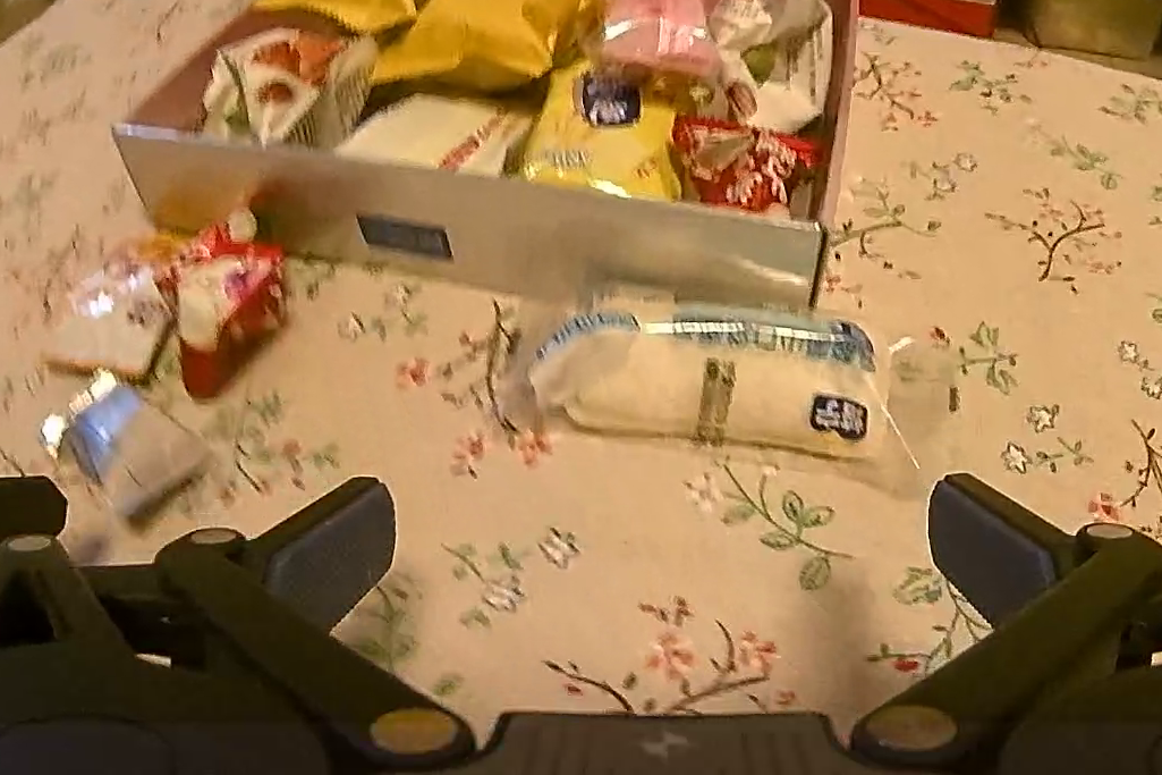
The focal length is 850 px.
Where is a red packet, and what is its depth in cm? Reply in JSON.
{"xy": [746, 168], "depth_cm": 25.5}
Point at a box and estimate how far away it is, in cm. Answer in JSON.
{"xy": [512, 235], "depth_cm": 24.3}
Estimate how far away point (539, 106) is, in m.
0.305
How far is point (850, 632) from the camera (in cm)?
18.6
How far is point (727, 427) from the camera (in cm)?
21.9
